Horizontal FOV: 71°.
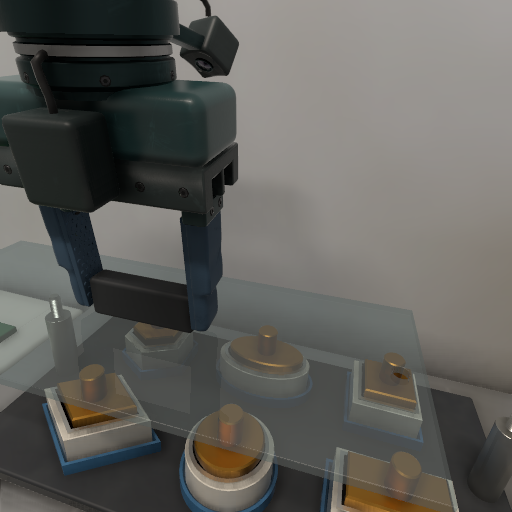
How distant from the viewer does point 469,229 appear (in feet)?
0.93

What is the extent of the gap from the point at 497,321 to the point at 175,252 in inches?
11.95

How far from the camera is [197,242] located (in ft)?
0.58

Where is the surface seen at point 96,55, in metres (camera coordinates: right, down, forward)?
(-0.058, -0.072, 0.128)

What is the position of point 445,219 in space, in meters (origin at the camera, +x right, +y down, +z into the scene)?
(0.152, -0.029, 0.285)

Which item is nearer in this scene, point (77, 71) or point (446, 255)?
point (77, 71)

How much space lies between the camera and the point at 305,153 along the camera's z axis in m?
0.29

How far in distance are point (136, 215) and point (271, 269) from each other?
0.15m

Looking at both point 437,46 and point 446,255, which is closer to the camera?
point 437,46

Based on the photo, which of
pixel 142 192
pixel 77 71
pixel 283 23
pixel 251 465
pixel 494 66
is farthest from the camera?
pixel 283 23

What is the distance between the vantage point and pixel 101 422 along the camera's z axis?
22.2 centimetres

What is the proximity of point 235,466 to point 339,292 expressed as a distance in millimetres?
185

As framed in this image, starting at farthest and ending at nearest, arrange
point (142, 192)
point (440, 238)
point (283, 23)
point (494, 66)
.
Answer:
point (440, 238) > point (283, 23) > point (494, 66) > point (142, 192)

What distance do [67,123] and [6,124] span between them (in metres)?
0.03

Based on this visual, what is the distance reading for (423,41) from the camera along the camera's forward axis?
24.4cm

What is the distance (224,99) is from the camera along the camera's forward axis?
0.499 ft

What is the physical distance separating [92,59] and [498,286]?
322mm

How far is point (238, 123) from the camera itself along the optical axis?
30.0cm

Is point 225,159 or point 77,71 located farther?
point 225,159

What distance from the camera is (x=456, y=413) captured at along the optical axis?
0.28 m

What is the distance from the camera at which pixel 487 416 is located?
29.8 cm

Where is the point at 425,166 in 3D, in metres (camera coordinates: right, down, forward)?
(0.131, -0.069, 0.274)

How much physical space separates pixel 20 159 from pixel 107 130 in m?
0.03
